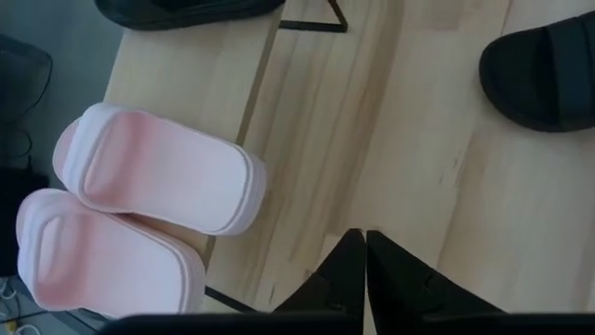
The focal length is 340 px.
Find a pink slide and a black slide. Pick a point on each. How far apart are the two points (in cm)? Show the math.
Pink slide: pixel (139, 165), depth ~ 29.8 cm
Black slide: pixel (572, 72), depth ~ 29.3 cm
Gap across the image ~ 39.3 cm
Depth gap = 29.8 - 29.3 = 0.5 cm
Total distance = sqrt(gap across the image**2 + depth gap**2) = sqrt(39.3**2 + 0.5**2) = 39.3 cm
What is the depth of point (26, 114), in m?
1.99
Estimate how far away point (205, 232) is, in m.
0.26
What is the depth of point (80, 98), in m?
1.83
